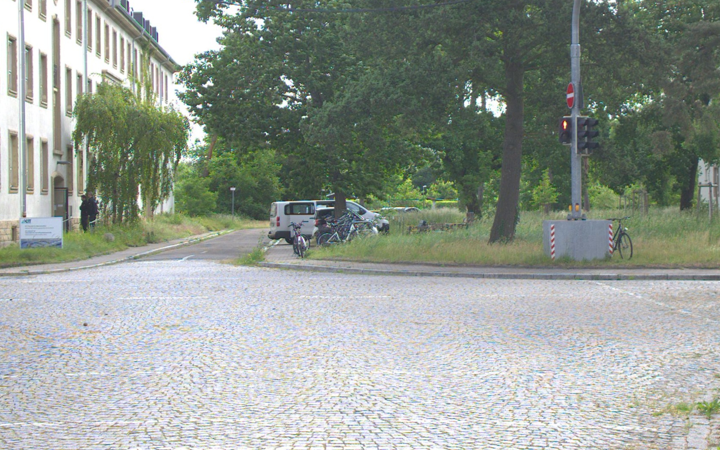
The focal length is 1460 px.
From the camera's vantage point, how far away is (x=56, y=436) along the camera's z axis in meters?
9.88

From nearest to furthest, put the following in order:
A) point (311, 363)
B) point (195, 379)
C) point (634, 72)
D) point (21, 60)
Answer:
point (195, 379), point (311, 363), point (634, 72), point (21, 60)

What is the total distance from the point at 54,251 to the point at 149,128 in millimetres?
21848

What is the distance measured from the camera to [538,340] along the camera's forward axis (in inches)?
654

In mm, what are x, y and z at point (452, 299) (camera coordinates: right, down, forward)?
(1495, 1196, 23655)

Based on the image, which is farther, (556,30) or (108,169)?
(108,169)

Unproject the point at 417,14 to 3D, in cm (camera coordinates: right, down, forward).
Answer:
(160, -586, 4112)

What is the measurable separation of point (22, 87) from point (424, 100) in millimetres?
20251

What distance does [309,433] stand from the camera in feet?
32.1

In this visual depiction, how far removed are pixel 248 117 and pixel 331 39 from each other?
178 inches

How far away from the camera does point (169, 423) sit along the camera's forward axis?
33.9ft

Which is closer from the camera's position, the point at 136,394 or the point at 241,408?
the point at 241,408

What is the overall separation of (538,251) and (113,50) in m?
39.7

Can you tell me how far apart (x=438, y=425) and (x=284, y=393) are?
203 cm

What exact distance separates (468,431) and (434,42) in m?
33.0

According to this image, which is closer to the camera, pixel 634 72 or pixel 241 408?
pixel 241 408

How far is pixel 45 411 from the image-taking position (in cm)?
1110

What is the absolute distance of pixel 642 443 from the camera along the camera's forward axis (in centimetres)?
978

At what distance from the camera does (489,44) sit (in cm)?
3679

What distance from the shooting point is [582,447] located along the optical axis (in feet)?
31.3

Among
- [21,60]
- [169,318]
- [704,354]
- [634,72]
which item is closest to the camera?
[704,354]

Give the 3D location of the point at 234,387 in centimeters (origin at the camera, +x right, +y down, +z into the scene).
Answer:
(-105, 136, 1227)

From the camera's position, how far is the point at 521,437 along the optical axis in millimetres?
9855
